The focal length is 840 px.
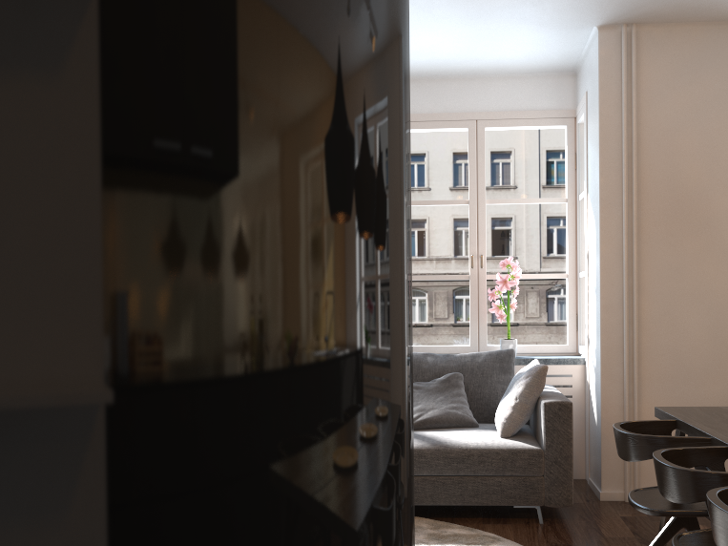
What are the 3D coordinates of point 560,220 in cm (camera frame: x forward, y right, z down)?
(5782, 1357, -358)

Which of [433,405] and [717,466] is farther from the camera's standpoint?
[433,405]

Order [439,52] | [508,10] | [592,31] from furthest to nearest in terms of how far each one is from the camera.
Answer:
1. [439,52]
2. [592,31]
3. [508,10]

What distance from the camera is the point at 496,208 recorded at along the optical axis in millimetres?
59499

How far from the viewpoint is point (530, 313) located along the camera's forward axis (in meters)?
58.0

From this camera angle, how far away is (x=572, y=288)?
19.2 ft

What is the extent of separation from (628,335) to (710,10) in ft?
6.14

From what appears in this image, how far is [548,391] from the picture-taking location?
483cm

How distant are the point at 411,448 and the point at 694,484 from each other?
2394mm

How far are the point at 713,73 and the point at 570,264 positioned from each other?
1587 millimetres

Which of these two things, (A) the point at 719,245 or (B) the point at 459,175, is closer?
(A) the point at 719,245

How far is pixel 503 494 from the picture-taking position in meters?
4.35

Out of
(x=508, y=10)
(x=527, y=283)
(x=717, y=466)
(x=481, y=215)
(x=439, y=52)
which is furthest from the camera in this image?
(x=527, y=283)

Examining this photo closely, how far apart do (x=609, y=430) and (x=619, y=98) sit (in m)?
1.95

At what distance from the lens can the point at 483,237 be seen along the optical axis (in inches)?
234

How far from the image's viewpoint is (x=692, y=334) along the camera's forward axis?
483 cm

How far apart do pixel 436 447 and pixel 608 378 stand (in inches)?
46.5

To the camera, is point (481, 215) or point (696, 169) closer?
point (696, 169)

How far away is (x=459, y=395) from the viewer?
5.08 meters

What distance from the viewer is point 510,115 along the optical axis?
5.95 m

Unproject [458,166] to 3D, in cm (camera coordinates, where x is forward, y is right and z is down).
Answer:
(6062, 680, -758)

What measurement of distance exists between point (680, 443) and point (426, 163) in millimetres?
59182

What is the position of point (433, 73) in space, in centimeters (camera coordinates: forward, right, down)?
(598, 49, -139)
